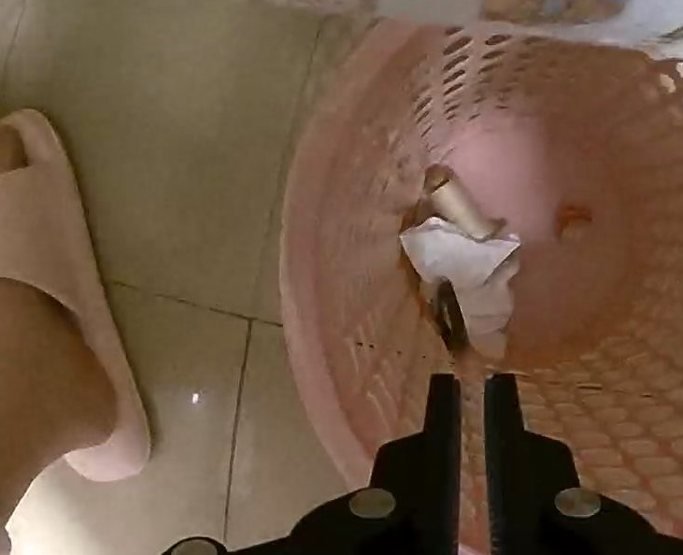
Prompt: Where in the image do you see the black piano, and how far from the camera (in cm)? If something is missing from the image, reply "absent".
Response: absent

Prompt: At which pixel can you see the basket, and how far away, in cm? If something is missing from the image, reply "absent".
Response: column 303, row 217, 16.5 centimetres

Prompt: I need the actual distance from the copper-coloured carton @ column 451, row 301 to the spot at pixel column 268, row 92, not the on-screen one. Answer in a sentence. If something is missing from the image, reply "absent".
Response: absent

